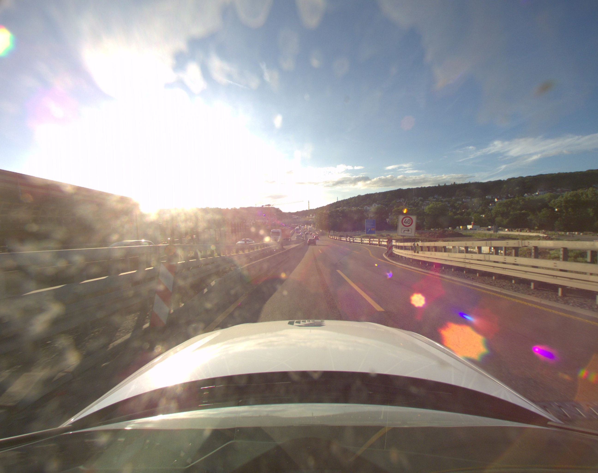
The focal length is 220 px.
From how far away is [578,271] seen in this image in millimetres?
4885

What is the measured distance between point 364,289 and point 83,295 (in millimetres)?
6093

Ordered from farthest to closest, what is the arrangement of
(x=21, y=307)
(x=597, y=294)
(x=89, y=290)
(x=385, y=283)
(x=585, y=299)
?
(x=385, y=283) → (x=585, y=299) → (x=597, y=294) → (x=89, y=290) → (x=21, y=307)

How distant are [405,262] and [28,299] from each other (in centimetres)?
1407

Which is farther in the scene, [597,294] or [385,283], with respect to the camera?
[385,283]

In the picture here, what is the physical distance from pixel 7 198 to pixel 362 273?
24.7m

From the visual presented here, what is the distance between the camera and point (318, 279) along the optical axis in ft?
28.0

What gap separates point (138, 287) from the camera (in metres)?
4.51

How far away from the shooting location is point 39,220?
18394mm

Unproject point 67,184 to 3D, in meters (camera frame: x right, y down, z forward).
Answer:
(-19.49, -4.11, 18.50)

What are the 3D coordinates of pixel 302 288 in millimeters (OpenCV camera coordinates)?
(-14, 1634, 6968)

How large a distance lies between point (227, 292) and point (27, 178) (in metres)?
20.7

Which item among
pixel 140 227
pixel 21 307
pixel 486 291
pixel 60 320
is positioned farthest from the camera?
pixel 140 227

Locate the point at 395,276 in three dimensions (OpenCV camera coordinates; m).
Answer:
(3.67, 1.62, 8.86)

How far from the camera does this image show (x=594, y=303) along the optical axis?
475 cm

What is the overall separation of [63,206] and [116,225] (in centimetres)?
604

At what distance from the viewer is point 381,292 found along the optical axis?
20.6 feet

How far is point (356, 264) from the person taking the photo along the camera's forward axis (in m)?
12.9

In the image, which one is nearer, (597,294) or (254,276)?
(597,294)

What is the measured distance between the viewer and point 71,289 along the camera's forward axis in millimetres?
2998

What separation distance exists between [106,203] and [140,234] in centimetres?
664

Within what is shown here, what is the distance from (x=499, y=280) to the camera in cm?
734
